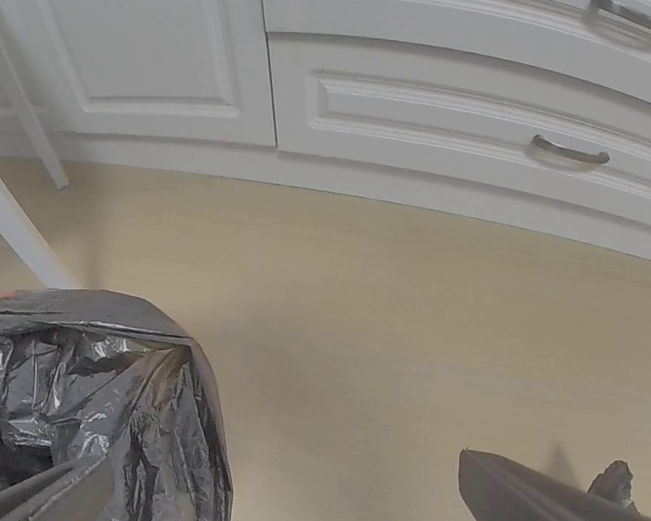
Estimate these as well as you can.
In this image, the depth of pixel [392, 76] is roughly 428 millimetres.
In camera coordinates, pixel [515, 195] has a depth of 531 millimetres.
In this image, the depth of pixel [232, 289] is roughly 495 millimetres.
